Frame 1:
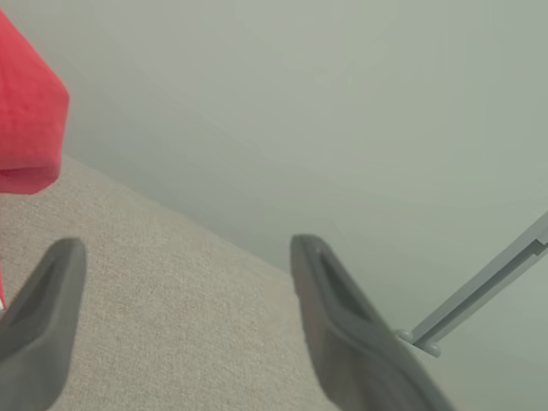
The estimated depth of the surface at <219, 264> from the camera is 41.0 centimeters.
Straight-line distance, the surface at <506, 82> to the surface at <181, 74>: 41.2 centimeters.
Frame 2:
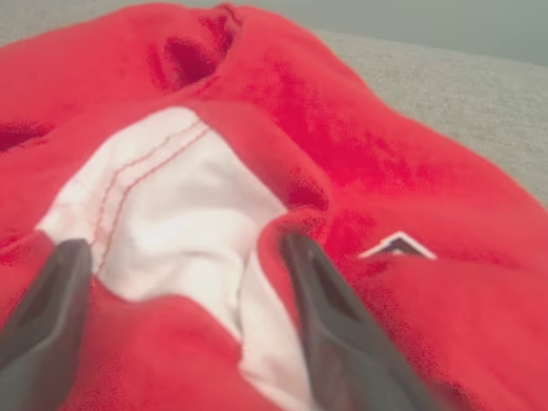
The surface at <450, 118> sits 24.8 centimeters from the camera.
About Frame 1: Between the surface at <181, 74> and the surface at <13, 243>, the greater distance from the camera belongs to the surface at <181, 74>.
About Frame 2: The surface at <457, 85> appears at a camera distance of 27.0 centimeters.
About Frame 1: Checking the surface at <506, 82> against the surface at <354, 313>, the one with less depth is the surface at <354, 313>.
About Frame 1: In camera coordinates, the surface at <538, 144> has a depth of 75.5 centimeters.
